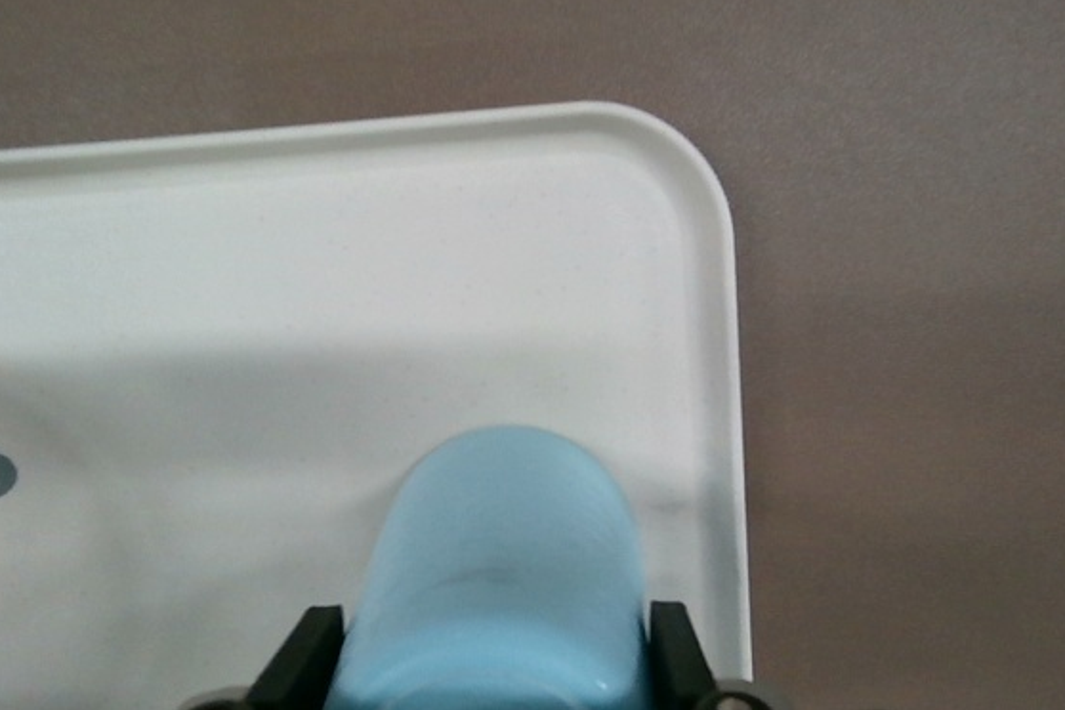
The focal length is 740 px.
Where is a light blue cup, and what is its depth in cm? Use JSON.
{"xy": [493, 672], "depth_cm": 11.5}
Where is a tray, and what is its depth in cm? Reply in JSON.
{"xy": [214, 336], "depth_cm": 18.7}
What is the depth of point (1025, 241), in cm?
18.8
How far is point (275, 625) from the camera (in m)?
0.197
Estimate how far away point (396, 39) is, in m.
0.179
